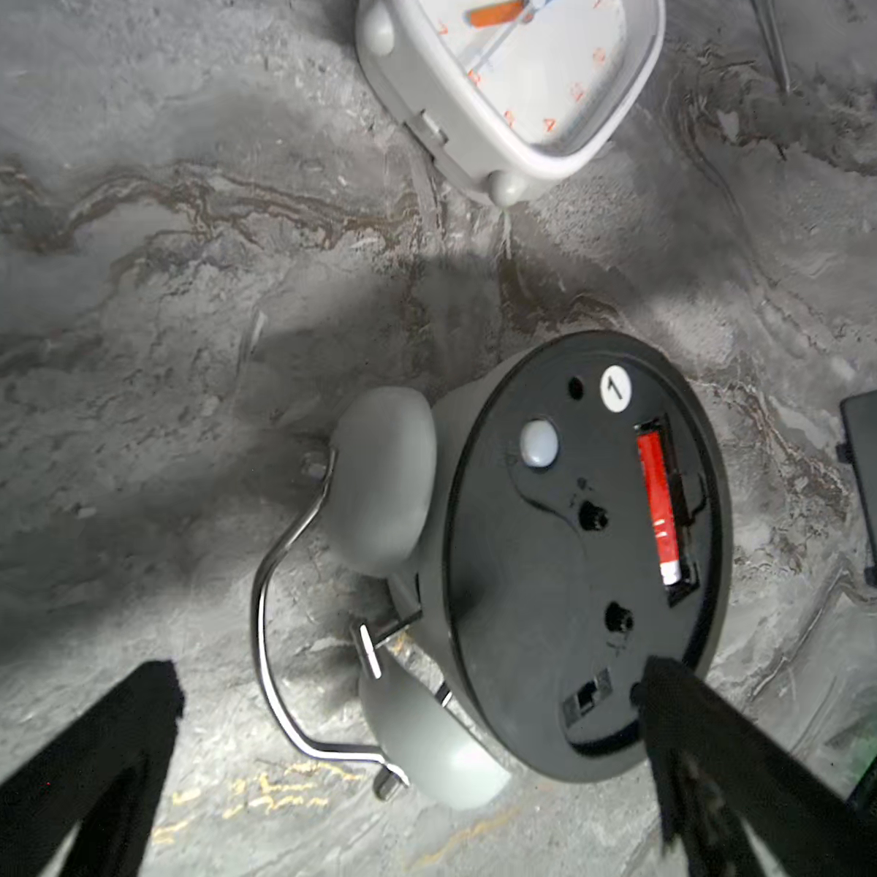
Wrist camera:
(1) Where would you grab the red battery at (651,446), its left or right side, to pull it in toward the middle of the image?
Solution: Left
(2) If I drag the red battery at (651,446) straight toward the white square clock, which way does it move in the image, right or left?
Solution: Left
